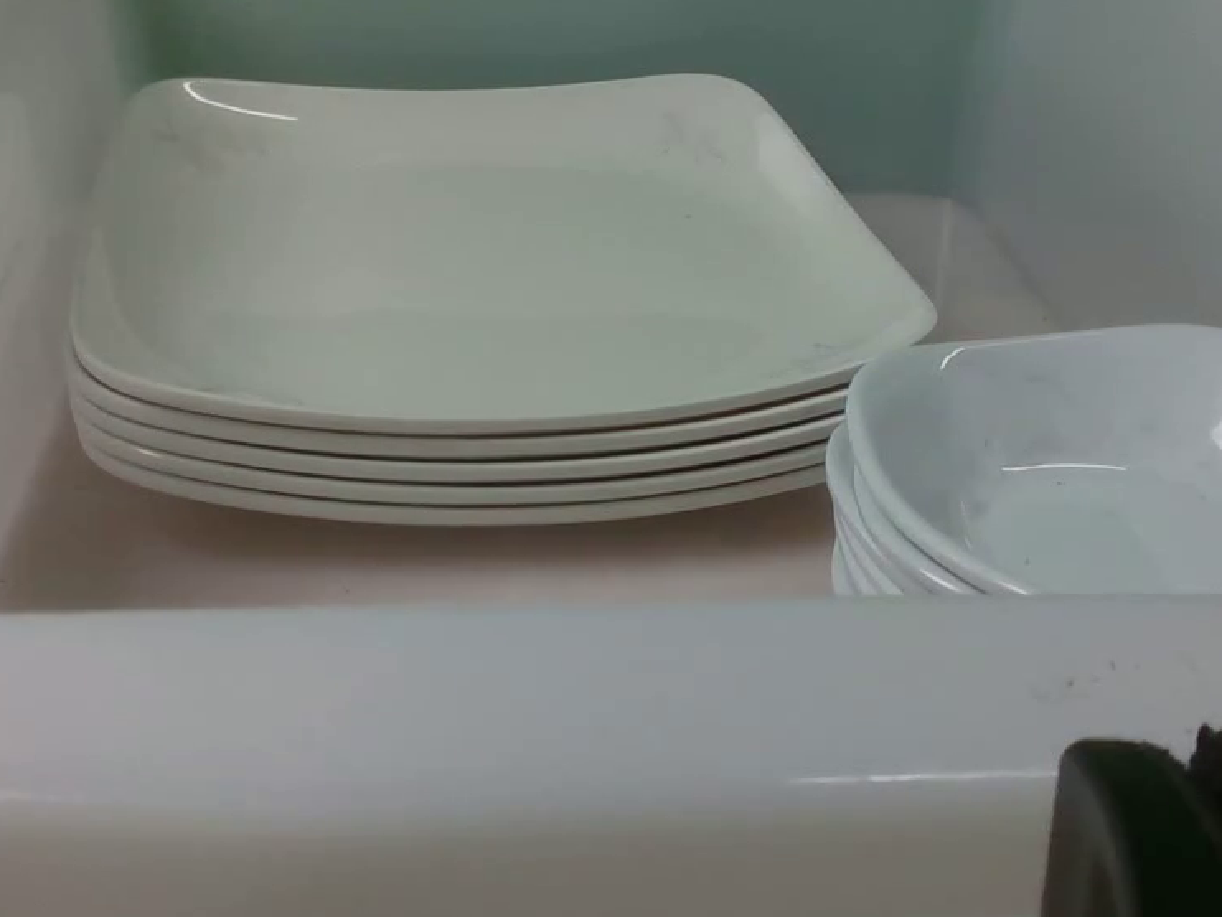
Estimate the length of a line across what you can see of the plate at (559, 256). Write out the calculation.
Physical size ~ 22.2 cm
Edge pixels: (84, 259), (889, 253)
Size in pixels = sqrt((889 - 84)**2 + (259 - 253)**2) = 805 px
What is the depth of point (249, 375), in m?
0.40
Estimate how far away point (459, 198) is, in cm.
49.2
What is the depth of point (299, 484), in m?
0.34
